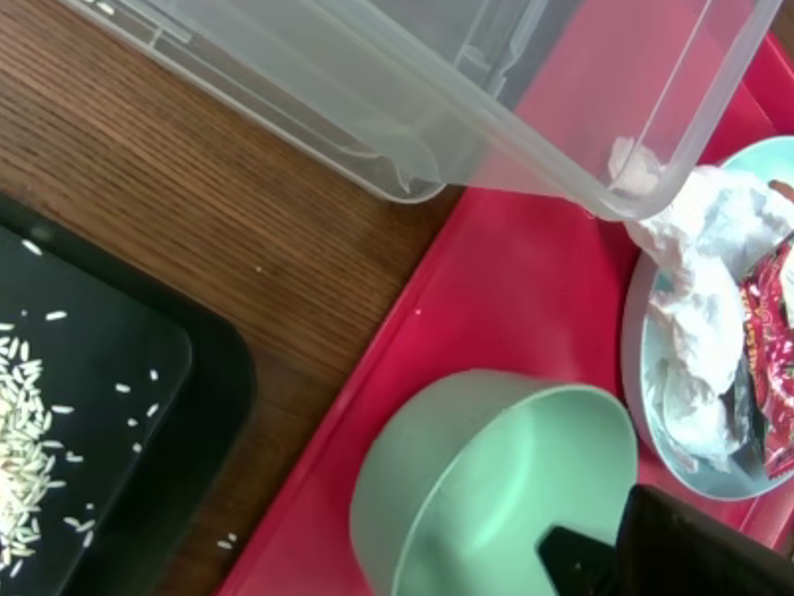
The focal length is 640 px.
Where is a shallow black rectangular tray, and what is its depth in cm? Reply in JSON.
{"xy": [135, 330], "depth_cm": 21.7}
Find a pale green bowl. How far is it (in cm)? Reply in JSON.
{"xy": [502, 454], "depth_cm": 27.3}
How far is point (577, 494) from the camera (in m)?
0.265
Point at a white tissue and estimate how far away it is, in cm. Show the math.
Pixel: (727, 220)
Edges: (646, 397), (769, 190)
Span in pixels = √((769 − 646)² + (397 − 190)²) = 241 px
Physical span ≈ 10.8 cm
Depth = focal length × physical span ÷ span in pixels = 640 × 10.8 ÷ 241 = 28.7 cm
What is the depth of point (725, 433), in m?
0.307
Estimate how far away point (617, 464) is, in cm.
25.7
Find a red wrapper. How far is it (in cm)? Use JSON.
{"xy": [793, 447], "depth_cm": 32.4}
